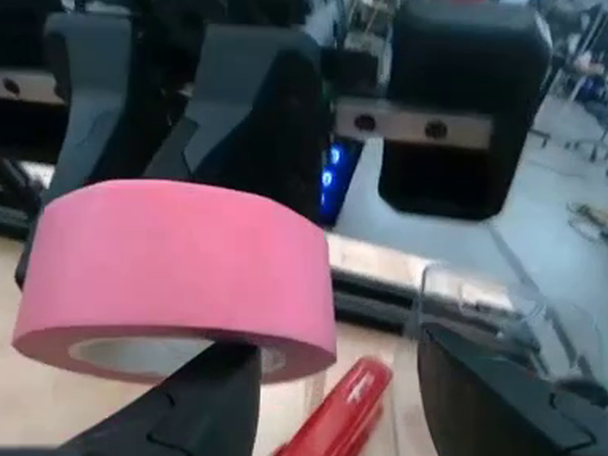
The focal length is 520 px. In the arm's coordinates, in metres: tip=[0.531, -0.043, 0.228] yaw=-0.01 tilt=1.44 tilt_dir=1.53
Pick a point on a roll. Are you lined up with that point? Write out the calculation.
Roll: pixel (173, 275)
Going straight down, the gripper lands: below the image
Error right in the image ~ -0.036 m
Error up in the image ~ -0.018 m, ignoring height (the point only appears above the landing spot because of the viewpoint)
Image right, in the arm's axes = (cos(yaw), sin(yaw)) = (cos(-0.01), sin(-0.01)) = (1.000, -0.010)
Image up, in the arm's axes = (-sin(yaw), cos(yaw)) = (0.010, 1.000)
Move = error right * image right + error up * image up = -0.036 * (1.000, -0.010) + (-0.018) * (0.010, 1.000) = (-0.036, -0.018) m
New position = tip + move = (0.531, -0.043) + (-0.036, -0.018) = (0.495, -0.061) m
Length of the move = sqrt((-0.036)**2 + (-0.018)**2) = 0.040 m
Lined up (within 0.02 m)? 0.040 >= 0.02, so no
